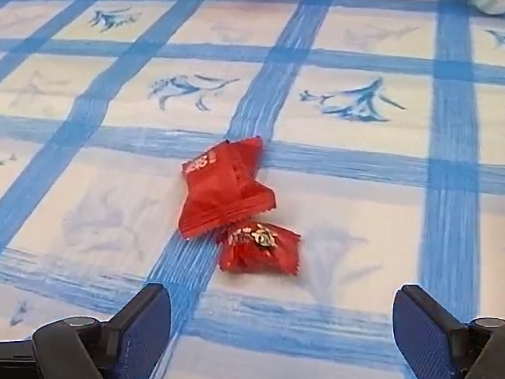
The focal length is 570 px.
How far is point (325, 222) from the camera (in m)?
0.27
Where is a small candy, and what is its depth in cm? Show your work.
Location: (254, 246)
Opposite edges: (221, 245), (298, 249)
Apparent span = √((298 - 221)² + (249 - 245)²) = 77 px
True span ≈ 3.4 cm
Depth = focal length · true span / apparent span = 570 · 3.4 / 77 = 25.2 cm
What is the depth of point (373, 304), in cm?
23.2
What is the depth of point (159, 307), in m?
0.12
